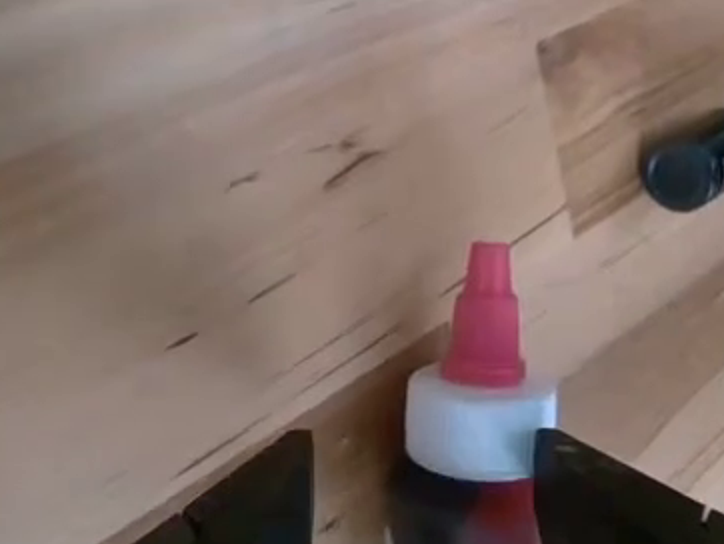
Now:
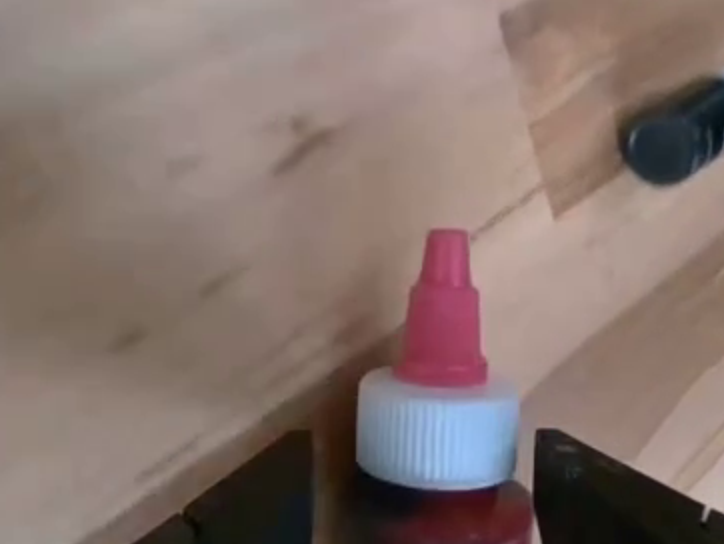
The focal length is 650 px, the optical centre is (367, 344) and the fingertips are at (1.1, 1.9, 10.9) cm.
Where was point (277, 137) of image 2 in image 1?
[327, 156]
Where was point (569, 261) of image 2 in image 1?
[585, 276]
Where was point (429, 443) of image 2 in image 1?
[472, 437]
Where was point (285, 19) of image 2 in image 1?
[341, 47]
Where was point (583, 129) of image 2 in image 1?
[607, 153]
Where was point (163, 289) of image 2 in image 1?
[221, 291]
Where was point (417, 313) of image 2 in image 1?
[462, 316]
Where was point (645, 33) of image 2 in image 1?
[670, 62]
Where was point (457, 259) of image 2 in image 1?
[499, 268]
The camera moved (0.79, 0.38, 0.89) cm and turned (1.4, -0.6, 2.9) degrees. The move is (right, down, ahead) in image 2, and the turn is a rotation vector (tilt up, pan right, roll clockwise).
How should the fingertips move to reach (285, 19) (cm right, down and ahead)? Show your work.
In image 1: (341, 47)
Lens distortion: small
With the camera's turn undone = (341, 47) rotated by (-1.4, 0.6, -2.9) degrees = (334, 68)
Shift in x = 334 − 285 = 49 px
Pixels from centre = 334 − 367 = -33 px
Depth = (focal length × move right − pixels from centre × move ahead) / shift = (650 × 0.79 − (-33) × 0.89) / 49 = (513.5 − (-29.37)) / 49 = 542.87 / 49 = 11.1 cm
Right of the camera = (x − centre x) × depth / focal length = (285 − 367) × 11.1 / 650 = -1.4 cm
Down from the camera = (y − centre y) × depth / focal length = (19 − 344) × 11.1 / 650 = -5.5 cm
Offset = (right, down, depth) − fingertips = (-1.4, -5.5, 11.1) − (1.1, 1.9, 10.9) = (-2.5, -7.4, 0.2) cm
Between the fingers? no
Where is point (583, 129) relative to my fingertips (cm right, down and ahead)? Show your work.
In image 1: (607, 153)
Lens distortion: small
With the camera's turn undone = (607, 153) rotated by (-1.4, 0.6, -2.9) degrees = (603, 157)
Shift in y = 157 − 129 = 28 px
Pixels from centre = 157 − 344 = -187 px
Depth = (focal length × move down − pixels from centre × move ahead) / shift = (650 × 0.38 − (-187) × 0.89) / 28 = (247 − (-166.43)) / 28 = 413.43 / 28 = 14.8 cm
Right of the camera = (x − centre x) × depth / focal length = (583 − 367) × 14.8 / 650 = 4.9 cm
Down from the camera = (y − centre y) × depth / focal length = (129 − 344) × 14.8 / 650 = -4.9 cm
Offset = (right, down, depth) − fingertips = (4.9, -4.9, 14.8) − (1.1, 1.9, 10.9) = (3.8, -6.8, 3.9) cm
Between the fingers? no
